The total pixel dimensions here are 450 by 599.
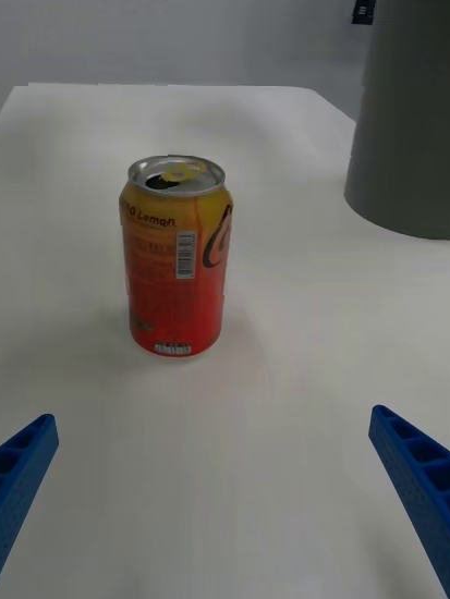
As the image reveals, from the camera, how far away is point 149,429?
0.246 meters

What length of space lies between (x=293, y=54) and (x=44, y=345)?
1.484 m

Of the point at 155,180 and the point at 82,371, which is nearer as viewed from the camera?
the point at 155,180

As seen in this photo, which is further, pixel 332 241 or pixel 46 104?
pixel 46 104

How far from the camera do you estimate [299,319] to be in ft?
1.115

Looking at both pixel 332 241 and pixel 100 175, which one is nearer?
pixel 332 241

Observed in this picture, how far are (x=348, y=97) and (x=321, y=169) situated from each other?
119.7cm

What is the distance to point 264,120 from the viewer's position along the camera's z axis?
741 mm

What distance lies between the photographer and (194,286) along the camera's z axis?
0.836 ft

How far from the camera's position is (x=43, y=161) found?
0.522 metres

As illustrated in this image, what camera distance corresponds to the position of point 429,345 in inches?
12.98

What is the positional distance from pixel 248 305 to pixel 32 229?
8.65 inches

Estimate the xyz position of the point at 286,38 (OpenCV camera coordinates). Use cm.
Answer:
(20.1, -86.0, 140.1)

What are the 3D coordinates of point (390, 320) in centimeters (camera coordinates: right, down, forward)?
(13.4, 1.7, 34.9)

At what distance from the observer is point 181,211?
0.224 m

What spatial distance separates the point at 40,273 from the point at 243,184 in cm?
27.9

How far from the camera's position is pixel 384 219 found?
0.468 meters
